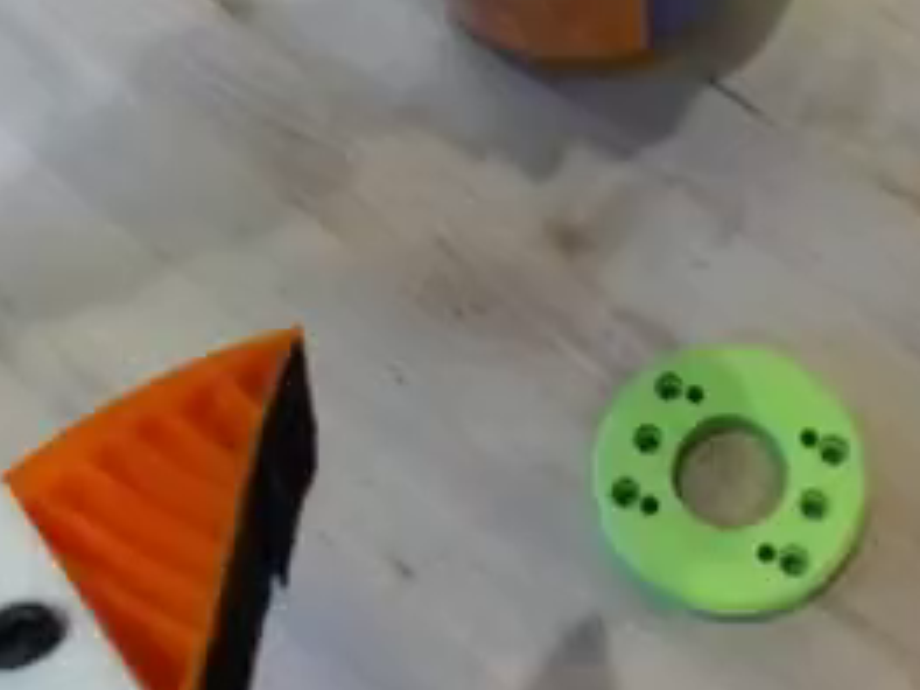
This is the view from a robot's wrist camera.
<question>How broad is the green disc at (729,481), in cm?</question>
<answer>8.8 centimeters.</answer>
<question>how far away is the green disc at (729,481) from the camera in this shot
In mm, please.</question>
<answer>432 millimeters.</answer>
